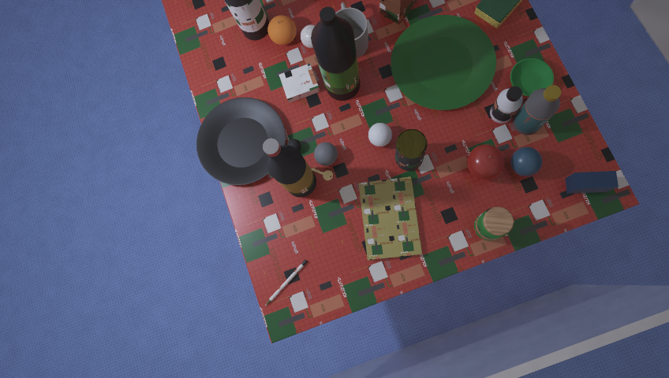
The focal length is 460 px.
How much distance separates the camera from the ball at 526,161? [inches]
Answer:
39.3 inches
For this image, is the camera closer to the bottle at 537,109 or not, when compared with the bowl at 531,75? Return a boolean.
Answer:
true
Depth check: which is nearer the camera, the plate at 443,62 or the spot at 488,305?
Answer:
the plate at 443,62
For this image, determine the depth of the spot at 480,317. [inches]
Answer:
62.9 inches
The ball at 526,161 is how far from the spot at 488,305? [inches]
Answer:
30.6 inches
